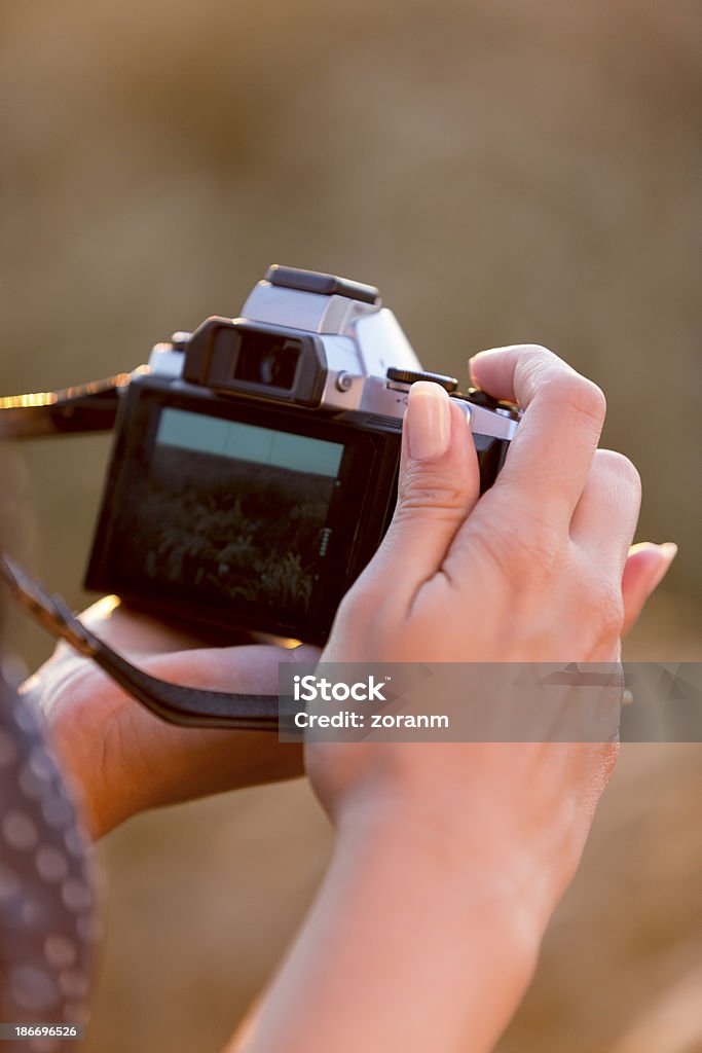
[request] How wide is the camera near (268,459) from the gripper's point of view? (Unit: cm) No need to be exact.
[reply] Maybe 11 cm.
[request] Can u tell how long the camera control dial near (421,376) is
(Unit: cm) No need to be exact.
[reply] About 2 cm.
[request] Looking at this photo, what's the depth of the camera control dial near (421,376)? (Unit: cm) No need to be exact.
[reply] The camera is 39 cm from the camera control dial near (421,376).
